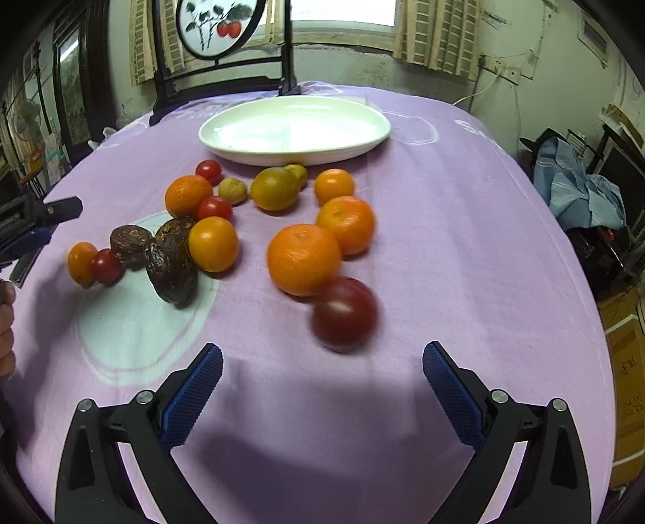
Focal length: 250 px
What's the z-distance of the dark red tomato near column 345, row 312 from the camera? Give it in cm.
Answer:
The z-distance from the camera to the dark red tomato near column 345, row 312 is 11.6cm.
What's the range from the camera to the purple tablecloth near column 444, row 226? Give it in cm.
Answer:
Relative to the camera, the purple tablecloth near column 444, row 226 sits at a depth of 19.6cm.
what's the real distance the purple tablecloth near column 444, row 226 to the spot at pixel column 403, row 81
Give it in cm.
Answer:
distance from the purple tablecloth near column 444, row 226 to the spot at pixel column 403, row 81 is roughly 102.7cm
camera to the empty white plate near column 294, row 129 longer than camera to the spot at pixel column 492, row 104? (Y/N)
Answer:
N.
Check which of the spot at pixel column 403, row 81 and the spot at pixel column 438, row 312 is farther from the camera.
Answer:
In terms of distance to the camera, between the spot at pixel column 403, row 81 and the spot at pixel column 438, row 312 the larger belongs to the spot at pixel column 403, row 81.
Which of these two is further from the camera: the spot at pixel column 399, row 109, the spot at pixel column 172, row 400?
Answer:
Of the spot at pixel column 399, row 109 and the spot at pixel column 172, row 400, the more remote from the camera is the spot at pixel column 399, row 109.
